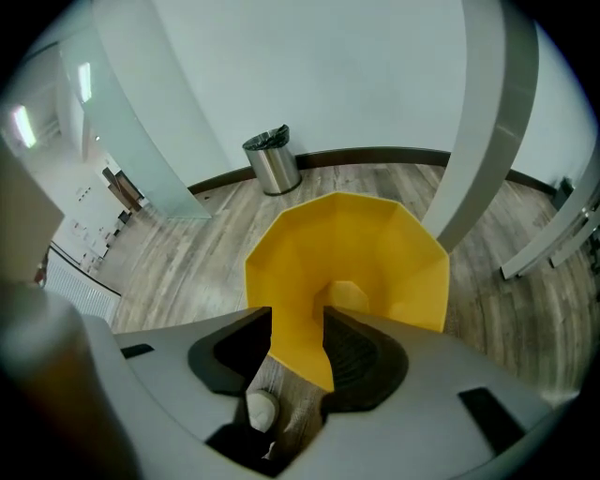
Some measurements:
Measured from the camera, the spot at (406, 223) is 6 in away.
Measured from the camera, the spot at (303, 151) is 30 in away.
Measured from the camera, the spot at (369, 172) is 27 in away.
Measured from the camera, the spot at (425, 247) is 5 in away.
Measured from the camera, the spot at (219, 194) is 38 in away.
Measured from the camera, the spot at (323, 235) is 10 in away.
